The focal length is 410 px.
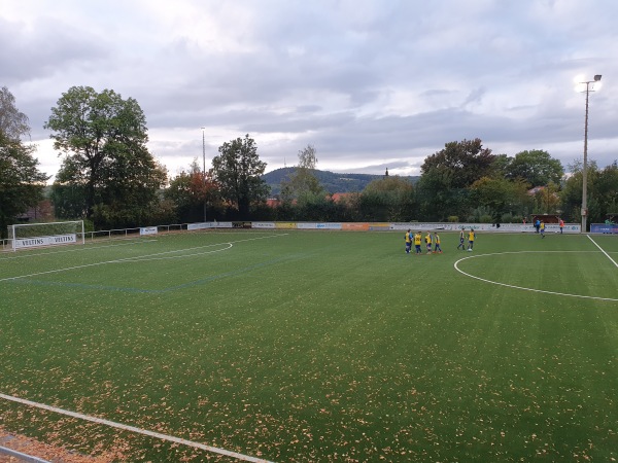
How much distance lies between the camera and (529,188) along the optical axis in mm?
71875

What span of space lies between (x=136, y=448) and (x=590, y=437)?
6.02m

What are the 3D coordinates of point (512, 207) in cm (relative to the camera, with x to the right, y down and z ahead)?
(2307, -275, 4662)

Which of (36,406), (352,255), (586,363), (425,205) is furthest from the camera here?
(425,205)

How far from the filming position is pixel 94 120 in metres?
41.4

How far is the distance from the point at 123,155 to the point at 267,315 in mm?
36595

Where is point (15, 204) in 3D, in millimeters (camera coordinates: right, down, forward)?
(-26195, -2440, 36750)

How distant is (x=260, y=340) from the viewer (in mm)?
9539

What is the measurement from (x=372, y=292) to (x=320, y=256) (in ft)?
33.5

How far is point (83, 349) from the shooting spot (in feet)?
29.8

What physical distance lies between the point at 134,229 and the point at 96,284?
29.6 m

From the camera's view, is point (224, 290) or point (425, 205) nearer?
point (224, 290)

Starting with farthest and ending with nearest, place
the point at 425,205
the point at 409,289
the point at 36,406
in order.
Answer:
the point at 425,205, the point at 409,289, the point at 36,406

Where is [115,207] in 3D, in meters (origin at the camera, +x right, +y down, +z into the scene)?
(-20.41, -2.56, 43.44)

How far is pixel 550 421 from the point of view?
5902mm

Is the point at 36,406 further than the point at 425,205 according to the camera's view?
No

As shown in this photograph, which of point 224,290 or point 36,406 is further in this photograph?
point 224,290

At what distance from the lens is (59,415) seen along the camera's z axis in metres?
6.27

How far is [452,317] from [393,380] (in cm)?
443

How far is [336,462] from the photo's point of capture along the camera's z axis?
505 centimetres

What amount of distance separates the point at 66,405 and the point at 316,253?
783 inches

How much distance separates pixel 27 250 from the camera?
30125 millimetres

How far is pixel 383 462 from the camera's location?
502 cm
